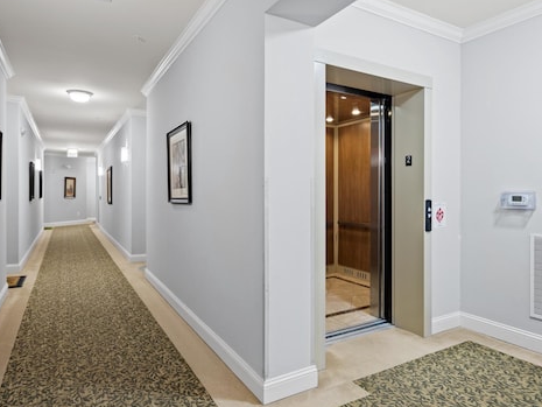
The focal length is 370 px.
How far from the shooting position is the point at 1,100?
410cm

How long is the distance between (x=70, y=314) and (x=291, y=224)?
2.87 metres

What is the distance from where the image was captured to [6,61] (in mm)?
4119

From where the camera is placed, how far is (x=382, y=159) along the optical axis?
3504 mm

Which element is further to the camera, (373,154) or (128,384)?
(373,154)

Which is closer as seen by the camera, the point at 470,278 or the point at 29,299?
the point at 470,278

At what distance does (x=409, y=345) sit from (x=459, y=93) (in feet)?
7.66

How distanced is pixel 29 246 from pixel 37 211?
232 cm

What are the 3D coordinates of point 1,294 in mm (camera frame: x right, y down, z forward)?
(-2988, 1009, 4174)

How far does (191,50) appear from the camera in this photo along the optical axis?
3460mm

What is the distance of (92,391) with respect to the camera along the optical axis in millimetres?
2357

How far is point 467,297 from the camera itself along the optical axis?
3.39m

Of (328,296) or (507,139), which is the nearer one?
(507,139)

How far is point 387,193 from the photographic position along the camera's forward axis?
3.48m

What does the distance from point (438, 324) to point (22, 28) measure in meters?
4.63

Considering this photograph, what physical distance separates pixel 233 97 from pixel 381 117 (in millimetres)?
1594

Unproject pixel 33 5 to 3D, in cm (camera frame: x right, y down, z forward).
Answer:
(-189, -158, 297)

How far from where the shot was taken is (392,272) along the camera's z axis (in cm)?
345

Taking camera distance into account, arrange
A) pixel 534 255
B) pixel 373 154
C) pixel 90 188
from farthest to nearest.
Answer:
pixel 90 188 > pixel 373 154 > pixel 534 255

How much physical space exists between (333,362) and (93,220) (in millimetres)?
14397

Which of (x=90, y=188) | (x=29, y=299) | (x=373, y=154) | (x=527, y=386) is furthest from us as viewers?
(x=90, y=188)

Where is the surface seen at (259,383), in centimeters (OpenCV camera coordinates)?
(-7, 109, 224)

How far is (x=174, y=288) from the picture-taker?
4128 mm
